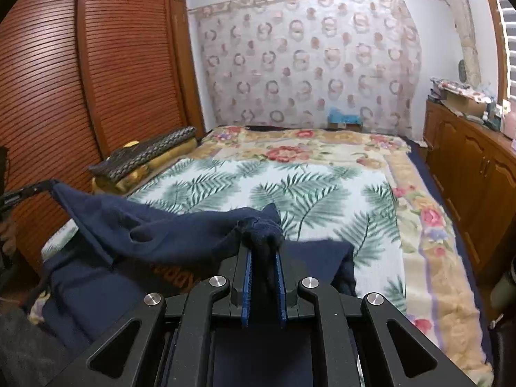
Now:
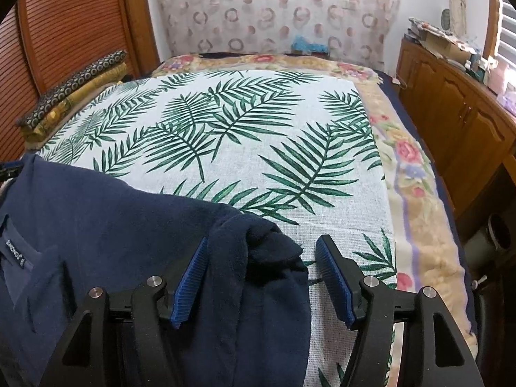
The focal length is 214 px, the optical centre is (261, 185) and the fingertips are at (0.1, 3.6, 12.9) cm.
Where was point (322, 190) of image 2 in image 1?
[364, 257]
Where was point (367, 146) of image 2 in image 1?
[391, 227]
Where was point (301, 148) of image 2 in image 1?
[351, 231]
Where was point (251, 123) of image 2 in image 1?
[318, 213]
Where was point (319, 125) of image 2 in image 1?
[361, 214]
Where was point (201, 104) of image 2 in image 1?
[279, 195]
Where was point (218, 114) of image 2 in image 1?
[294, 205]
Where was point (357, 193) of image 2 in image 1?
[384, 257]
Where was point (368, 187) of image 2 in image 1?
[391, 253]
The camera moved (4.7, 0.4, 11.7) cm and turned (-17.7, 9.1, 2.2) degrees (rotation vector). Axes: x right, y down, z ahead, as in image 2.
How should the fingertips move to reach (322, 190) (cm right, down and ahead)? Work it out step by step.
In image 1: (364, 257)
Lens distortion: too large to triangulate
Depth ≈ 15.2 cm
Right of the camera ≈ 4.5 cm
Down from the camera ≈ 0.4 cm
From the fingertips = (right, down, depth) − fingertips = (4.5, 0.4, 15.2) − (0.1, 3.6, 12.9) = (4.4, -3.2, 2.3) cm
Would the fingertips close on that exact spot? no
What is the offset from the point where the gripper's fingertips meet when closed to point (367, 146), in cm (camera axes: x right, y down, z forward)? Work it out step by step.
In image 1: (391, 227)
Lens distortion: too large to triangulate
Depth ≈ 18.2 cm
Right of the camera ≈ 10.1 cm
Down from the camera ≈ -3.7 cm
From the fingertips = (right, down, depth) − fingertips = (10.1, -3.7, 18.2) − (0.1, 3.6, 12.9) = (10.0, -7.3, 5.3) cm
Would the fingertips close on that exact spot? no
